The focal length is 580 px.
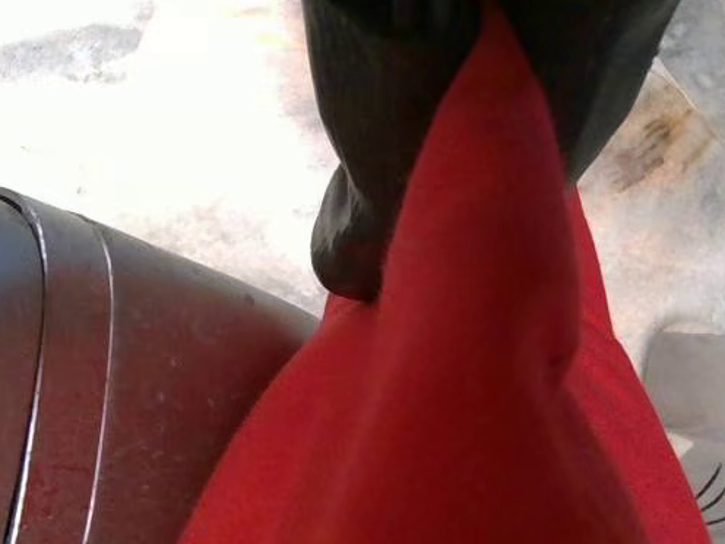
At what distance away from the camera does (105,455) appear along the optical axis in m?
0.105

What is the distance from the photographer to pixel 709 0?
0.719m

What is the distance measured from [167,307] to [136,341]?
11mm

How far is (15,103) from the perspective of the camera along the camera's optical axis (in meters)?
0.671

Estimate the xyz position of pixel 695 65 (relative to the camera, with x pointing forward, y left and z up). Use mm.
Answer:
(697, -417, 260)

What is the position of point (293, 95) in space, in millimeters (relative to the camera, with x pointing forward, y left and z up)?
(675, 79, 203)

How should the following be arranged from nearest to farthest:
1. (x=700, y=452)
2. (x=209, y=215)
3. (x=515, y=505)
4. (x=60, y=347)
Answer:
1. (x=515, y=505)
2. (x=60, y=347)
3. (x=700, y=452)
4. (x=209, y=215)

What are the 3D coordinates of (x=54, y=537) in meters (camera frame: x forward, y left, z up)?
(0.099, 0.052, -0.045)

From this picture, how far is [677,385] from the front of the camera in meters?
0.586

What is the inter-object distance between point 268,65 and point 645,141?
1.501 ft

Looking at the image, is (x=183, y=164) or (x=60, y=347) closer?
(x=60, y=347)

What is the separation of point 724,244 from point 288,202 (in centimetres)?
50.5

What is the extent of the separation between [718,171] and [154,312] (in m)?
0.732

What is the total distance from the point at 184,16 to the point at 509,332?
747mm

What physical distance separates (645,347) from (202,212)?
0.510m

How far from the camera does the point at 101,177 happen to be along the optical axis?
0.651m

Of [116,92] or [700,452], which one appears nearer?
[700,452]

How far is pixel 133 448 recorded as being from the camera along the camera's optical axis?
11.0 cm

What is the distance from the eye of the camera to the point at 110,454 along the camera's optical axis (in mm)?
106

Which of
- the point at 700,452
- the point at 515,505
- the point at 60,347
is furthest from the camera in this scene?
the point at 700,452

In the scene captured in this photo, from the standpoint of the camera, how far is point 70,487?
10.0 centimetres

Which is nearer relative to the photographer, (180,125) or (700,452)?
(700,452)

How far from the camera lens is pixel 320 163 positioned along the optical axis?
65.5cm
